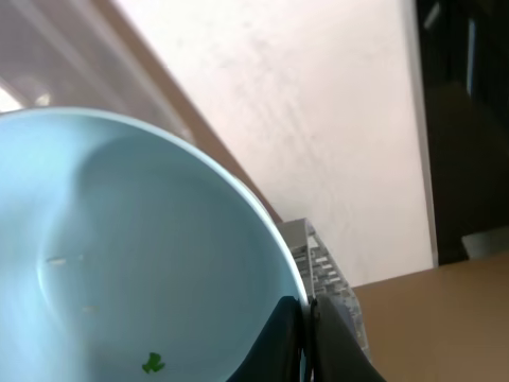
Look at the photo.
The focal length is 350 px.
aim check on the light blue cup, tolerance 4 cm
Nope
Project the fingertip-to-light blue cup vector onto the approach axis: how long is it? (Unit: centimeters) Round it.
3 cm
